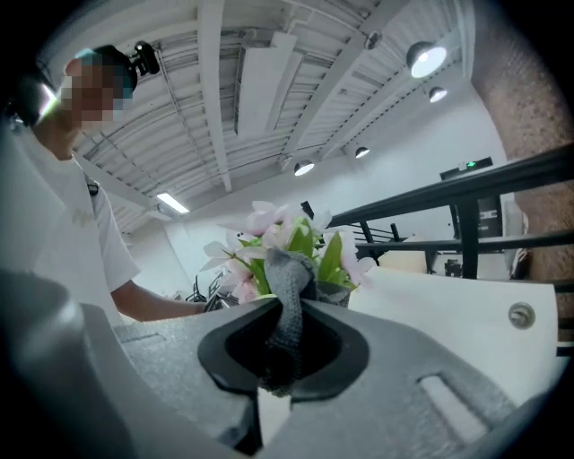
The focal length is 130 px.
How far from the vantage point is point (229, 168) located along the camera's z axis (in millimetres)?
3254

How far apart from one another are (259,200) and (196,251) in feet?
8.130

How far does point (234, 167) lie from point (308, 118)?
2.216 meters

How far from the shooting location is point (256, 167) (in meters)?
4.015

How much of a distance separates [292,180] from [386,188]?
13.053 feet

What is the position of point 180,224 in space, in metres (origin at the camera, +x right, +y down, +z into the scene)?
(-3.144, -0.224, 3.348)

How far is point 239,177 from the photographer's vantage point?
4.027 meters

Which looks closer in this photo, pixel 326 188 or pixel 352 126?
pixel 352 126

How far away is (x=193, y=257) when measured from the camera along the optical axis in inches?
135.78

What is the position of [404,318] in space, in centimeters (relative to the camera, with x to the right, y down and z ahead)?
(29.3, 22.0, 24.7)

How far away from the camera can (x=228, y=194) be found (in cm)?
391.1

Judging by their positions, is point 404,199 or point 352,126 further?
point 352,126

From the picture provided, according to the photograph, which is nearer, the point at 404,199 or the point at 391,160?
the point at 404,199

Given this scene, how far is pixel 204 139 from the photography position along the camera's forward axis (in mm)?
1899

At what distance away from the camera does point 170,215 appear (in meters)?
3.007

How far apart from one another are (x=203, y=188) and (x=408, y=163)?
6.873 metres

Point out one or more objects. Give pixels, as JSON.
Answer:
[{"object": "grey cloth", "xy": [285, 295]}]

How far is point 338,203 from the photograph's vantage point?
17.152 ft
